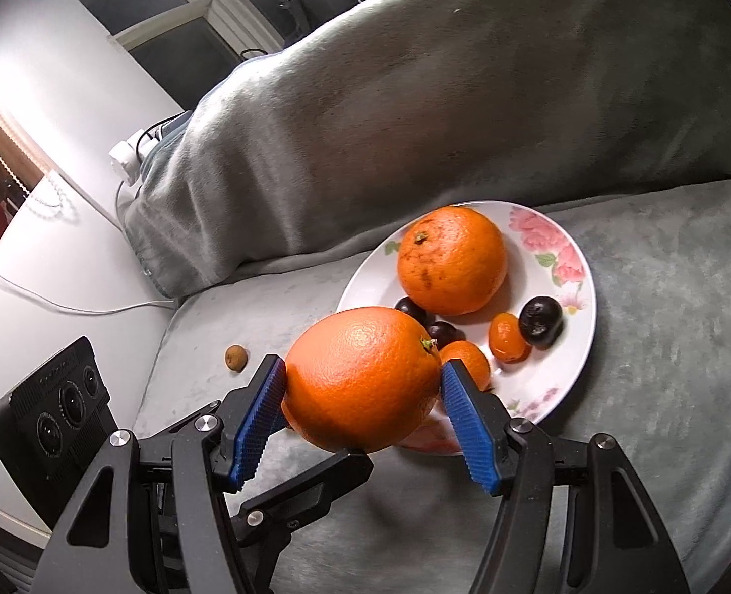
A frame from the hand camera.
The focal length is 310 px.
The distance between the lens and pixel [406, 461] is 0.174 m.
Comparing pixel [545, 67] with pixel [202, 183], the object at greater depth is pixel [202, 183].
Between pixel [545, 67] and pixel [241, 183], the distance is 0.281 m.
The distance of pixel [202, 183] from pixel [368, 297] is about 0.207 m.
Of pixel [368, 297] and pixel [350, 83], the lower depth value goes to pixel [350, 83].
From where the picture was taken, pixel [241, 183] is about 0.277 m away.
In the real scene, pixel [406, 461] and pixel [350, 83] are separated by 0.247 m, point to point.
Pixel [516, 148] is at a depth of 0.186 m.
